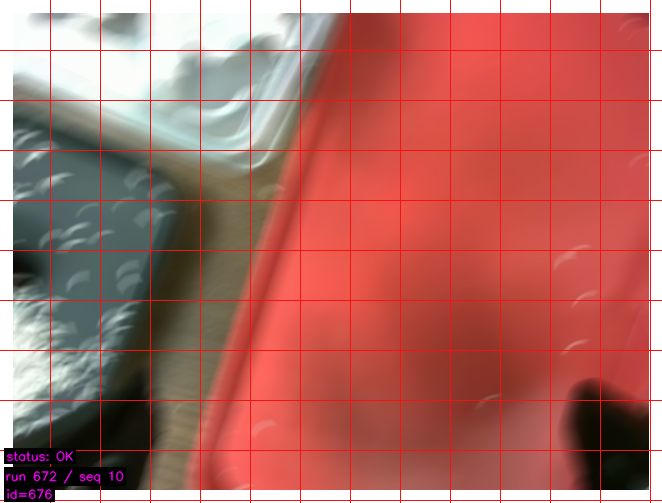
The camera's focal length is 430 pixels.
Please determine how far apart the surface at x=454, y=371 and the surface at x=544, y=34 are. Approx. 9.0 in.
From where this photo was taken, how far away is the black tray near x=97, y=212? Approx. 9.4 in.
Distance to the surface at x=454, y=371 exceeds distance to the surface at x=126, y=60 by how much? Approx. 2.2 in.
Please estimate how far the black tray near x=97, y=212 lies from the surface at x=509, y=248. Approx. 9.8 in.
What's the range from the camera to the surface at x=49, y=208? Approx. 9.2 in.
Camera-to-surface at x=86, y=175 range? Approx. 9.3 in.
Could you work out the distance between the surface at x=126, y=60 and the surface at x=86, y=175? Approx. 2.5 in.
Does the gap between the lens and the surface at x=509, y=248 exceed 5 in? Yes.
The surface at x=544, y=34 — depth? Approx. 10.5 in.
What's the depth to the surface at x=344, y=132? Approx. 10.0 in.
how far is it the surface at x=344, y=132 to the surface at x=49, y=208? Approx. 6.4 in.
